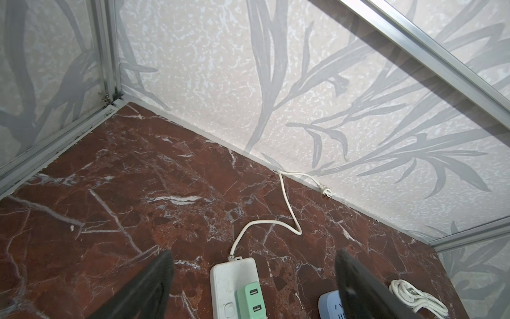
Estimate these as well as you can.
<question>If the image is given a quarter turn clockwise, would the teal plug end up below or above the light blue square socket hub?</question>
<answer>Above.</answer>
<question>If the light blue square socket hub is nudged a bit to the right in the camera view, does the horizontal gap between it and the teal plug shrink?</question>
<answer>No.</answer>
